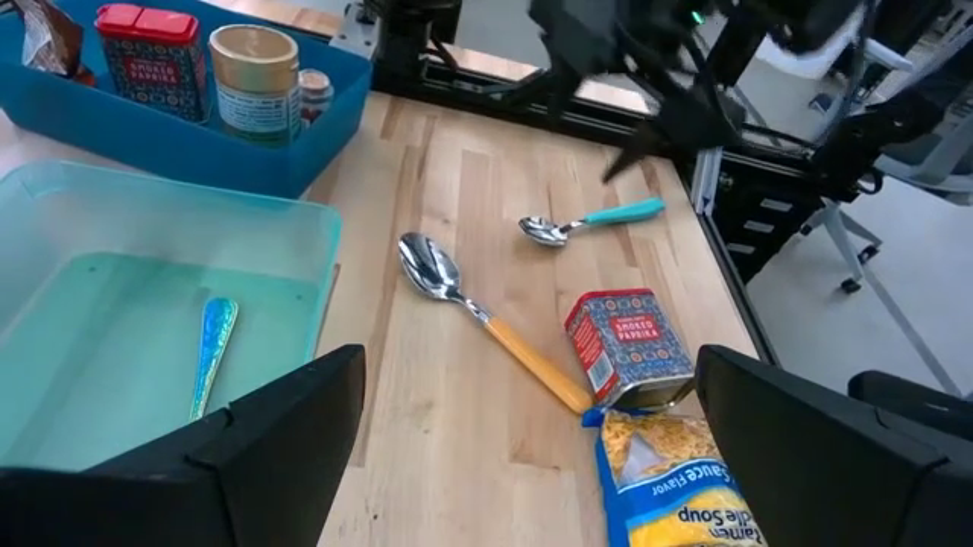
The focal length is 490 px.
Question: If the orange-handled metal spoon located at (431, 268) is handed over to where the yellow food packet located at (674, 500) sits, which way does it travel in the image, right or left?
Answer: right

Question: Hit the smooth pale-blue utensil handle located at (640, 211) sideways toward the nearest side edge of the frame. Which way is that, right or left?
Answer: right

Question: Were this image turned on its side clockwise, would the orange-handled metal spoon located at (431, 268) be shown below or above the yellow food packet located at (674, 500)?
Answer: above

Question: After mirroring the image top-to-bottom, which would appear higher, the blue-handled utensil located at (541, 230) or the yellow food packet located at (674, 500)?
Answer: the yellow food packet

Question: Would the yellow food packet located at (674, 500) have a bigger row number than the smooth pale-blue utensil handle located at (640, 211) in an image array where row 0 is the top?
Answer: yes

